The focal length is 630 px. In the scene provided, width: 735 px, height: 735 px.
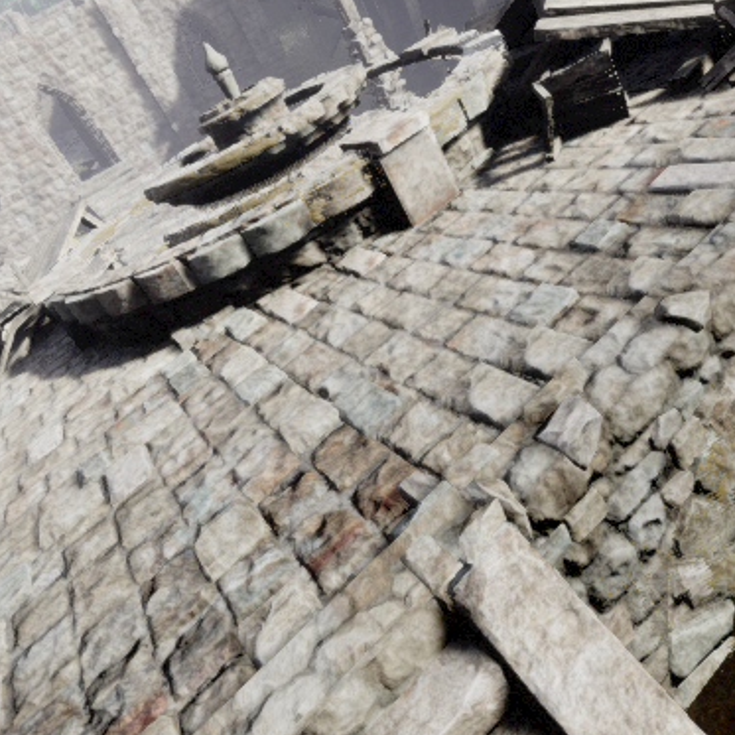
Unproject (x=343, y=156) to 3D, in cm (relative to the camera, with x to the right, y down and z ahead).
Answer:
(-21, -185, 527)

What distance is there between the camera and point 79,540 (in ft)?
12.6

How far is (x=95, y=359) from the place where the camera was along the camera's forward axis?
6.41 metres

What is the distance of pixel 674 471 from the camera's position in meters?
2.89

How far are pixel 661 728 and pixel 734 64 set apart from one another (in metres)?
4.45

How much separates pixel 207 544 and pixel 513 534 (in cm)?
153

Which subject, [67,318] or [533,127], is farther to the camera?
[67,318]

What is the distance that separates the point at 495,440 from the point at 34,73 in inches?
1048

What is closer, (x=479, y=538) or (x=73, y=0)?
(x=479, y=538)

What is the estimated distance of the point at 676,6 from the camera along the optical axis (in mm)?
5073

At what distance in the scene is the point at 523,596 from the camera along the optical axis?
230cm

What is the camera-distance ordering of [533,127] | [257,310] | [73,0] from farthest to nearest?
[73,0] > [533,127] > [257,310]

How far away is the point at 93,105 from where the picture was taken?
23.8 meters

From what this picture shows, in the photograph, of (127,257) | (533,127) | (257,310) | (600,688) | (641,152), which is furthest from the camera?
(127,257)

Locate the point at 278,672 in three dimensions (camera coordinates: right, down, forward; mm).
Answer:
(-314, 1023, 2365)

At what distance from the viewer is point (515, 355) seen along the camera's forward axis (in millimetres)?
3198

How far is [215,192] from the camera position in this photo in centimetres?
655

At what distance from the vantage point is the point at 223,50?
2578cm

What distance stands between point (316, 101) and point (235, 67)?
75.8 feet

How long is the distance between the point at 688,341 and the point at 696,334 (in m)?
0.06

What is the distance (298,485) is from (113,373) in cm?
329

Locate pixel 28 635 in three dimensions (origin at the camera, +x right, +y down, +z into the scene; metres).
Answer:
(-1.71, 1.31, 3.36)

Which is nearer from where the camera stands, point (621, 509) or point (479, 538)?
point (479, 538)
